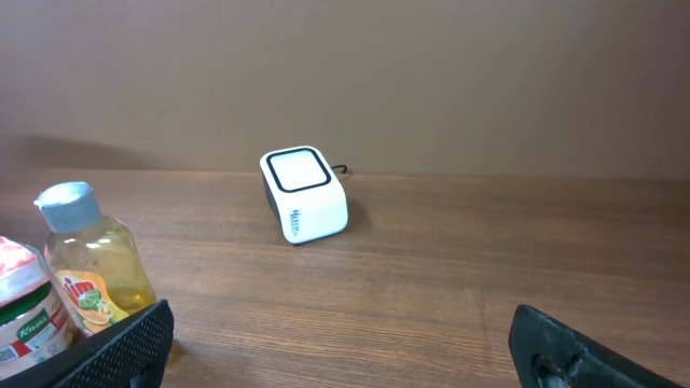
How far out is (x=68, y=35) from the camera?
0.606m

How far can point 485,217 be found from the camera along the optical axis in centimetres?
48.4

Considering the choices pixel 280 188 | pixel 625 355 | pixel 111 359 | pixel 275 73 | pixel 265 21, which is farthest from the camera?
pixel 275 73

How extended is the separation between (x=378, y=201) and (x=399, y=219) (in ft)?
0.197

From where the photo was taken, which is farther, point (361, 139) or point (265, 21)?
point (361, 139)

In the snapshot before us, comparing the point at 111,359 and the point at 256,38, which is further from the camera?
the point at 256,38

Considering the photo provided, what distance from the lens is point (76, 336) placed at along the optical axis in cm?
32.6

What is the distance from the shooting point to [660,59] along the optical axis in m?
0.477

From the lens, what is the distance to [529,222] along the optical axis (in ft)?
1.533

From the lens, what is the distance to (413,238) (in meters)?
0.448

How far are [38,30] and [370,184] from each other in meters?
0.644

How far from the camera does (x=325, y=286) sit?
0.377m

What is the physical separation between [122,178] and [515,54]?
0.723 m

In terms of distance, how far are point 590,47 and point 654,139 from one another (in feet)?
0.599

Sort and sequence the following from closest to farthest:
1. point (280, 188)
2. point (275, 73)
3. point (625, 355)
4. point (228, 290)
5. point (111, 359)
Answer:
point (111, 359) → point (625, 355) → point (228, 290) → point (280, 188) → point (275, 73)

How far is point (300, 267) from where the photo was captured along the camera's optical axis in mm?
408

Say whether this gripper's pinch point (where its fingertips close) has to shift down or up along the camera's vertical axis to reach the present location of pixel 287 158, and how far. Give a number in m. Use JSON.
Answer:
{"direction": "up", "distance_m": 0.083}

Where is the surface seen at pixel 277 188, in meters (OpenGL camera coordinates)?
(-0.081, 0.007, -0.447)

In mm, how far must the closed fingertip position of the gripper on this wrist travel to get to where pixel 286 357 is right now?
235

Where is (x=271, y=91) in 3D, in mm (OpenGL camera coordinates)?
(-119, 174, -594)

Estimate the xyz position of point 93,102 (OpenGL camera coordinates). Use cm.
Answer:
(-47.6, 17.3, -66.4)

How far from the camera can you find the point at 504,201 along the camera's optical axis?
521mm

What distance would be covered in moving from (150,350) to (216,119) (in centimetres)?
60.7

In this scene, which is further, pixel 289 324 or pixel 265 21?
pixel 265 21

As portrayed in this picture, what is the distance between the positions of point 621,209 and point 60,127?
39.32 inches

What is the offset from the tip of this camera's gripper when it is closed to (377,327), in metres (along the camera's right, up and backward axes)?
(0.034, -0.089, -0.229)

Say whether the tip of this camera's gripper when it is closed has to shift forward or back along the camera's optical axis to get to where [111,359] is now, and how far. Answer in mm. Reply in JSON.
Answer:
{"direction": "back", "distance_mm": 24}
